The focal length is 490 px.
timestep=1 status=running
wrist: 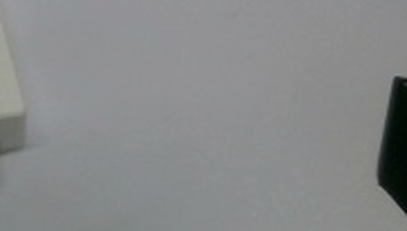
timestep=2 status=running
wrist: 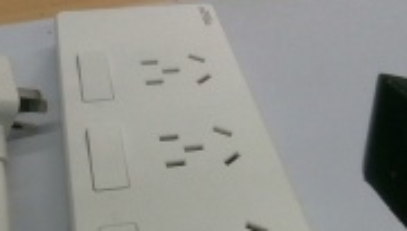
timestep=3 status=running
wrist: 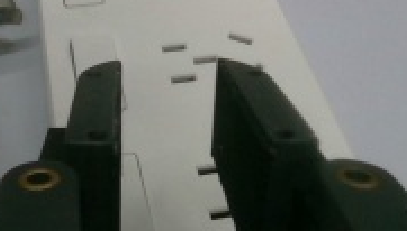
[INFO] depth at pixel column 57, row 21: 160 millimetres
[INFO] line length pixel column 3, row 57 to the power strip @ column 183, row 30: 71 millimetres
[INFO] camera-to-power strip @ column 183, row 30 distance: 167 millimetres
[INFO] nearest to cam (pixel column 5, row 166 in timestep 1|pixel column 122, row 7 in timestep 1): Pixel column 5, row 166 in timestep 1
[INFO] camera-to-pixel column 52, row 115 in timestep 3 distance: 135 millimetres
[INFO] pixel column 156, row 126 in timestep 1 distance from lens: 277 millimetres
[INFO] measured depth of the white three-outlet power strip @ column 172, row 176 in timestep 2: 194 millimetres
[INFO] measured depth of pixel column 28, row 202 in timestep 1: 218 millimetres
